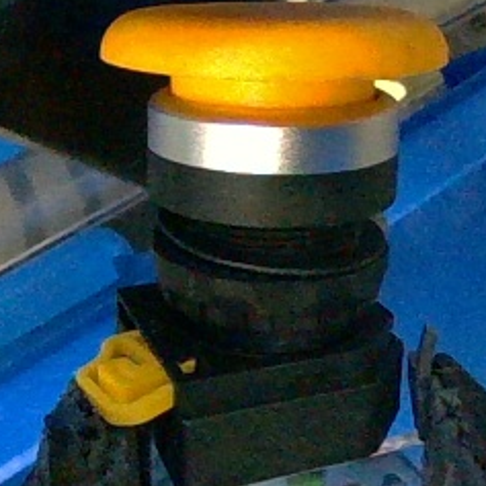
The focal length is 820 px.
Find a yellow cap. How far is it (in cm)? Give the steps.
Position in the image: (259, 56)
Edges: (101, 56), (446, 56)
Span in pixels = 446 - 101 = 345 px
Physical span ≈ 3.5 cm
Distance from the camera = focal length · physical span / span in pixels = 820 · 3.5 / 345 = 8.3 cm
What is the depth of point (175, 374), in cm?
8.3
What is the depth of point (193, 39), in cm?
7.8
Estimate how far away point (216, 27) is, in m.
0.077
